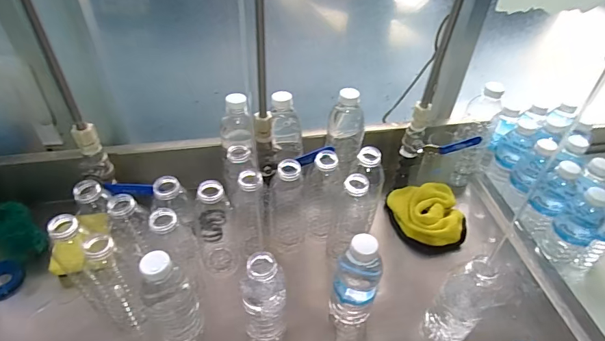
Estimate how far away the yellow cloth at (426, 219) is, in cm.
68.7
